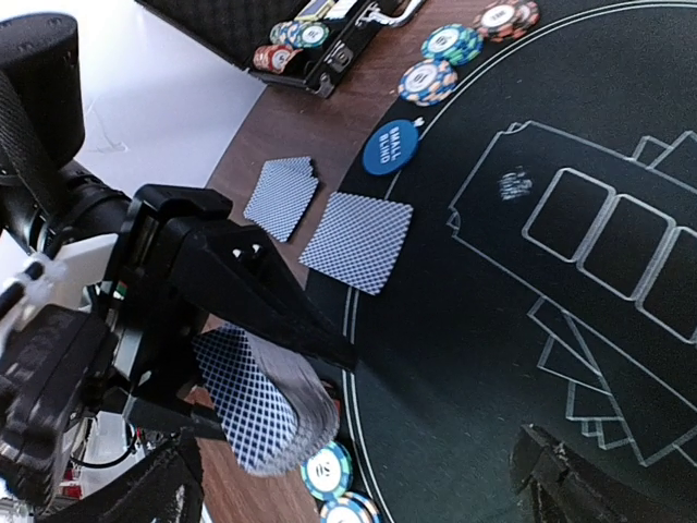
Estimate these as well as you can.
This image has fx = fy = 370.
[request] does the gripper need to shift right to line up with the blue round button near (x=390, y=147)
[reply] Yes.
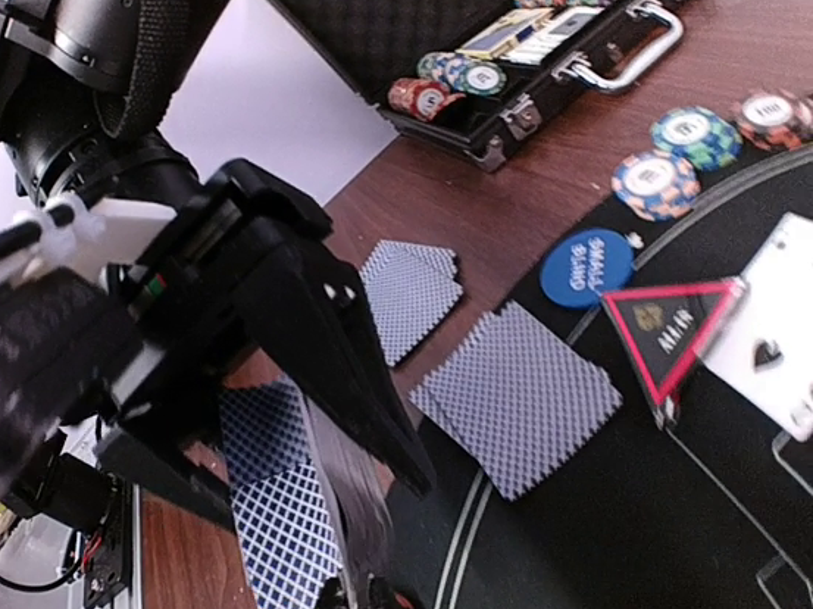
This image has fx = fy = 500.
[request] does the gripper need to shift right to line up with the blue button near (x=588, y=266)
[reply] Yes.
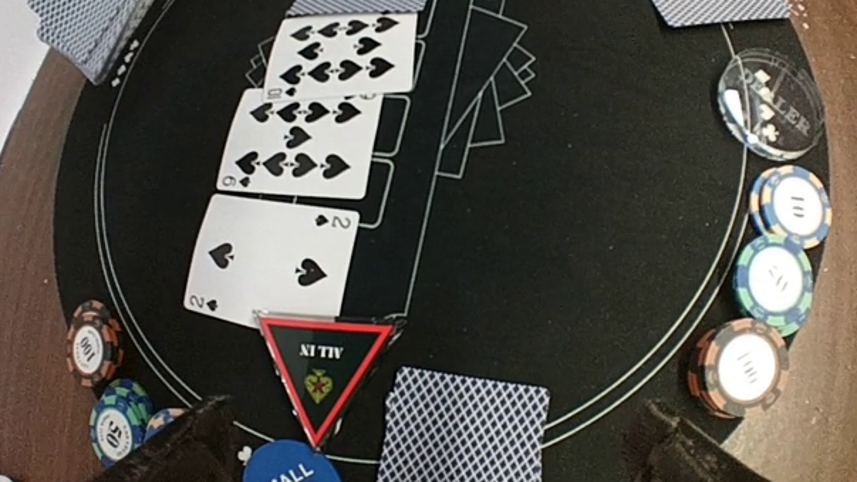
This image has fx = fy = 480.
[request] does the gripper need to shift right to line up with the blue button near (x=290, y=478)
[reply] No.
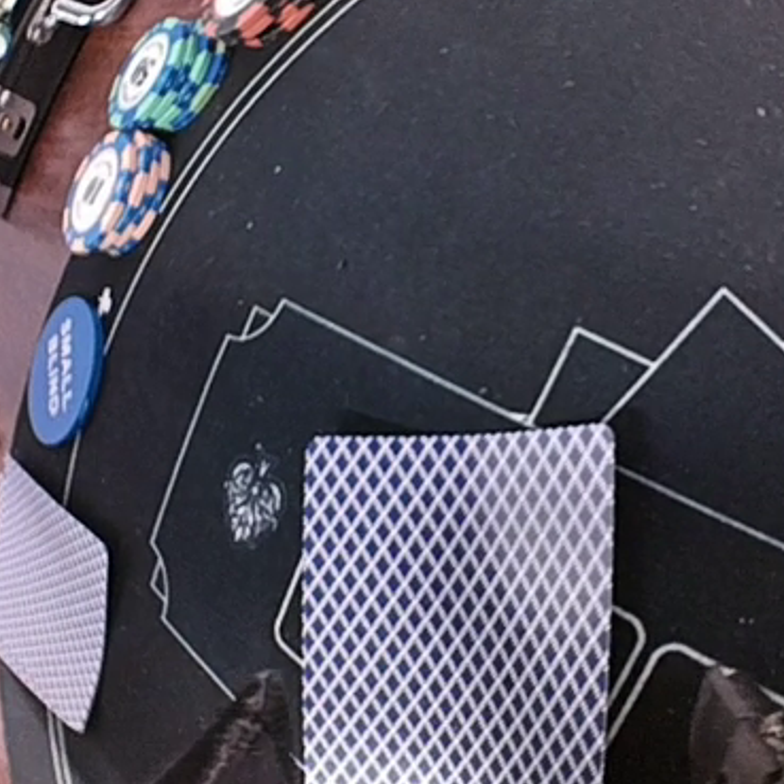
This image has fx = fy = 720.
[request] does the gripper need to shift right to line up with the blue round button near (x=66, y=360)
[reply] No.
